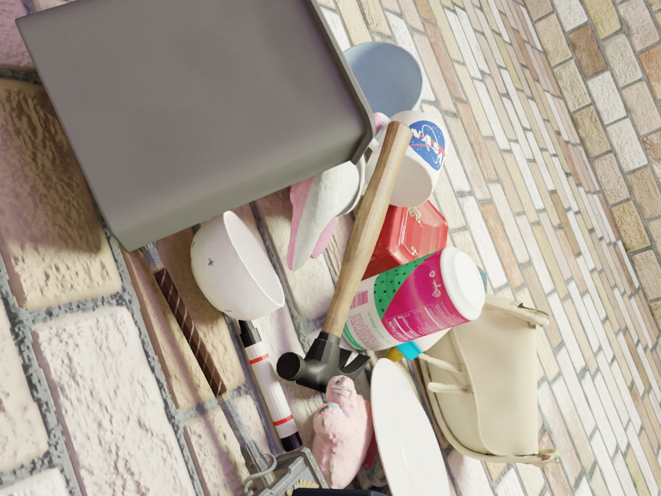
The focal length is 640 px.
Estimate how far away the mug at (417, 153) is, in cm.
82.8
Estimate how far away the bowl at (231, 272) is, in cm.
59.7
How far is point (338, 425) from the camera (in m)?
0.616
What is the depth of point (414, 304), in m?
0.712
